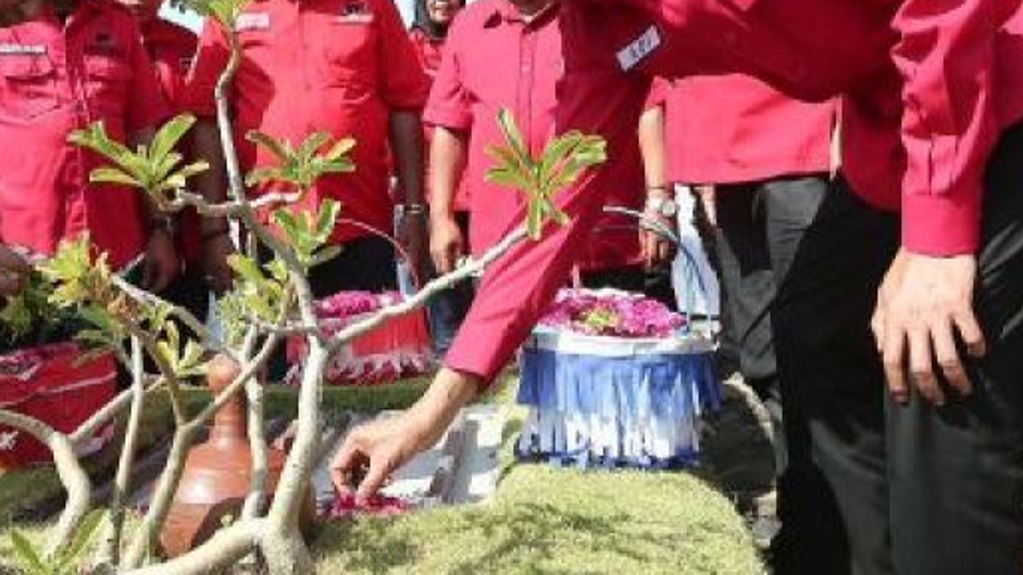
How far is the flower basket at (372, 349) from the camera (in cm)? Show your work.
Edge pixels: (286, 349), (433, 343)
Real size ≈ 35.9 cm
Size in the image = √((433 - 286)² + (349 - 343)²) = 147 px
Focal length ≈ 1370 px
Distance from the camera = focal length × real size / size in the image = 1370 × 35.9 / 147 = 334.6 cm
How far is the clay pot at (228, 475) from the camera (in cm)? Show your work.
Edge pixels: (159, 547), (281, 451)
Real size ≈ 23.0 cm
Size in the image = √((281 - 159)² + (547 - 451)²) = 155 px
Distance from the camera = focal length × real size / size in the image = 1370 × 23.0 / 155 = 203.3 cm
